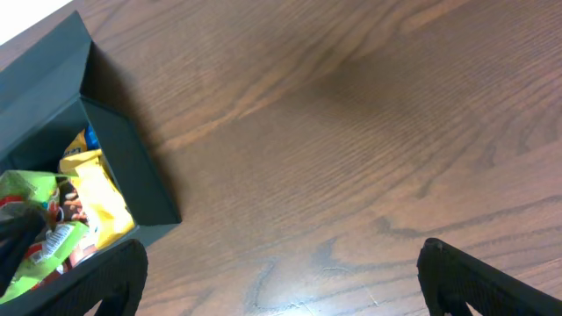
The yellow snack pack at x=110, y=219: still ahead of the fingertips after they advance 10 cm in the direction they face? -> Yes
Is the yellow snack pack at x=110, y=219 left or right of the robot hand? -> Left
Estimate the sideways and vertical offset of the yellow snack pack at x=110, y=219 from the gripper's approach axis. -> Left: 18.3 cm, then down: 11.8 cm
